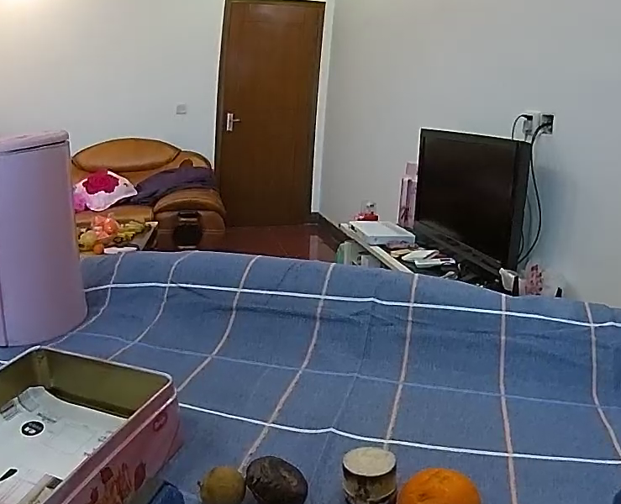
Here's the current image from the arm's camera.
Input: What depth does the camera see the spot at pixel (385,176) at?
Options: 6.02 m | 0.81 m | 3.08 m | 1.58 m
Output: 3.08 m
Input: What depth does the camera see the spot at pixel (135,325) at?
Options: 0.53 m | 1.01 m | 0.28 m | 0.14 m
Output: 0.53 m
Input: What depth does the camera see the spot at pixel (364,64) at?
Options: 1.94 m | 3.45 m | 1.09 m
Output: 3.45 m
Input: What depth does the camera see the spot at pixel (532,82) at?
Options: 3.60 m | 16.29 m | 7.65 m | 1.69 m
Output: 1.69 m
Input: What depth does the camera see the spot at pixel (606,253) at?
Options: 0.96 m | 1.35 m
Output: 1.35 m
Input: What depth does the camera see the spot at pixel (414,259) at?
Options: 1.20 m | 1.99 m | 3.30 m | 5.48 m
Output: 1.99 m
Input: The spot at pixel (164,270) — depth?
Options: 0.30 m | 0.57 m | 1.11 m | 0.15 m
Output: 0.57 m
